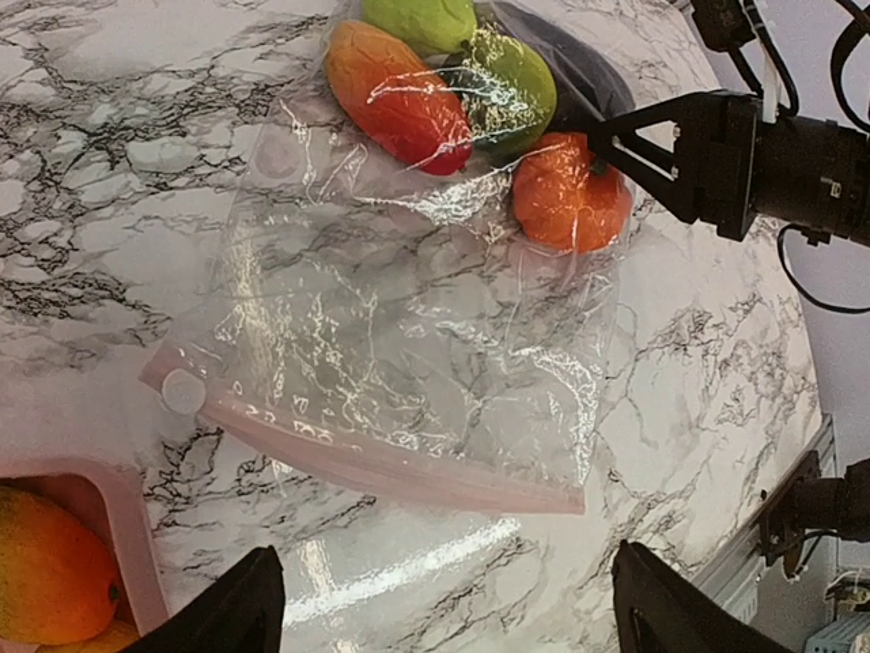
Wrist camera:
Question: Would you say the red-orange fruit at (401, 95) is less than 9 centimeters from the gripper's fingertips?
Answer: no

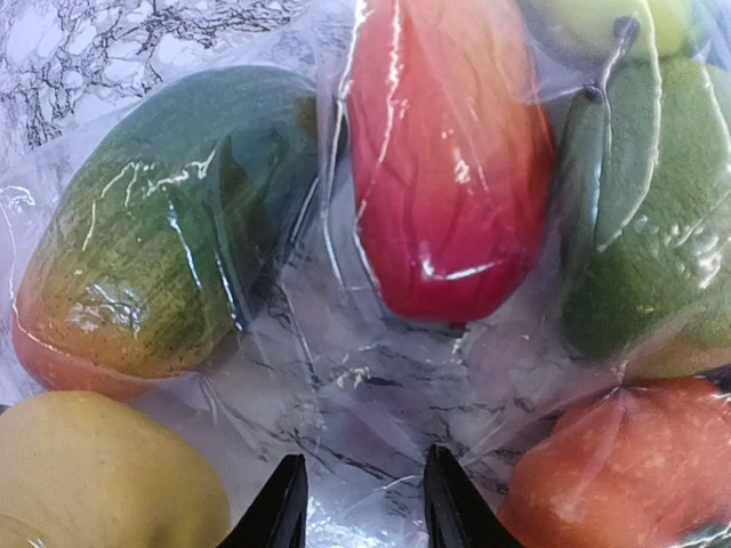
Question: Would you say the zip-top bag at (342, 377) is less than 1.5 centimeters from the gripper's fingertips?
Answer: no

